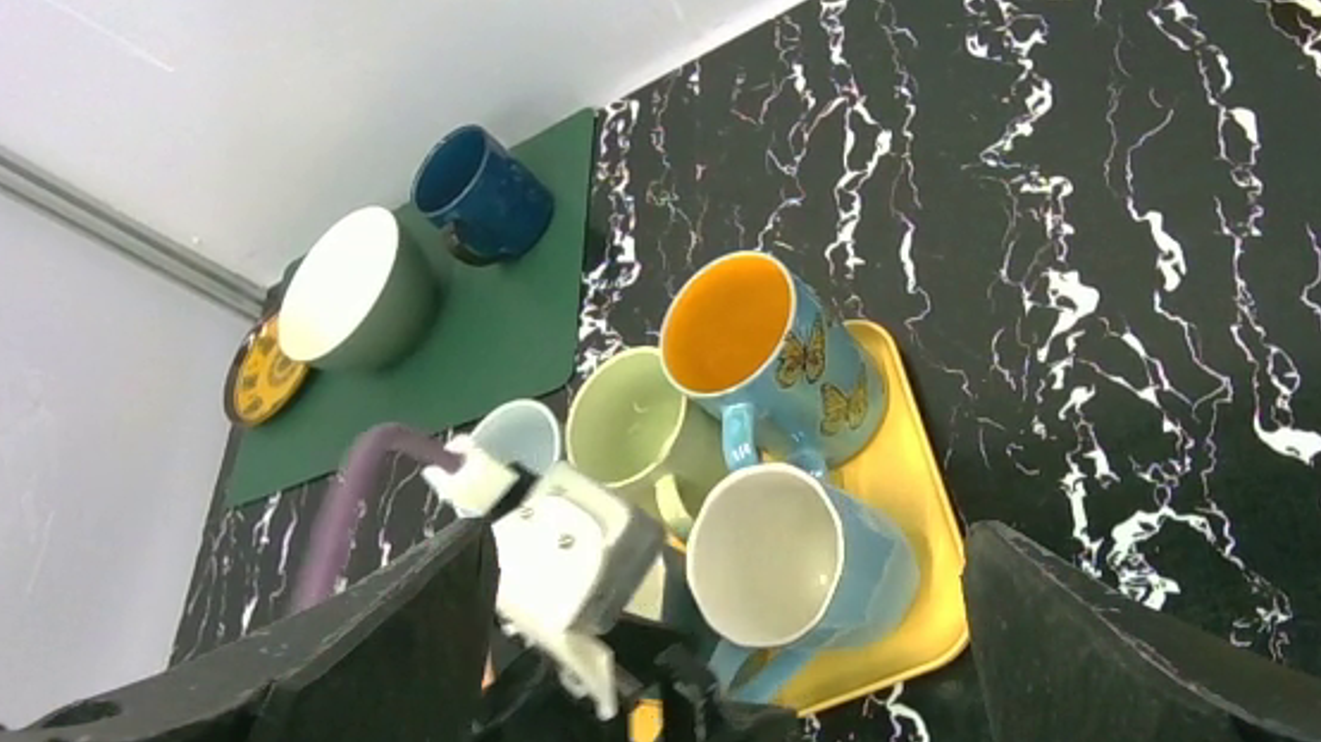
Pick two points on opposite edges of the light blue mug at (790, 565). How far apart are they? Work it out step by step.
Physical size ≈ 9.3 cm
Edge pixels: (704, 615), (879, 514)
Size in pixels = √((879 − 704)² + (615 − 514)²) = 202 px
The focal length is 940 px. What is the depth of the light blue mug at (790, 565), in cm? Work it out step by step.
Depth = focal length × physical size ÷ size in pixels = 940 × 9.3 ÷ 202 = 43.3 cm
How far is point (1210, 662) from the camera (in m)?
0.088
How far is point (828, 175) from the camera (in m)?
0.654
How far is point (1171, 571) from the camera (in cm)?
43.1
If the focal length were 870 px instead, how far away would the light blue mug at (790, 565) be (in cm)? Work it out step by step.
Depth = focal length × physical size ÷ size in pixels = 870 × 9.3 ÷ 202 = 40.1 cm
